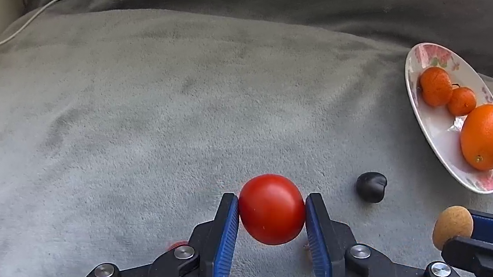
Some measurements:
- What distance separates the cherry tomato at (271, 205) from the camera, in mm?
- Approx. 109 millimeters
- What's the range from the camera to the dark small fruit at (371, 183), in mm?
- Approx. 184 millimeters
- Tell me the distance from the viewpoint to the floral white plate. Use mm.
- Approx. 244 millimeters
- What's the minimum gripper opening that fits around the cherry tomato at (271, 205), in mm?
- Approx. 28 millimeters
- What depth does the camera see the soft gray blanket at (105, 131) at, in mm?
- Approx. 166 millimeters
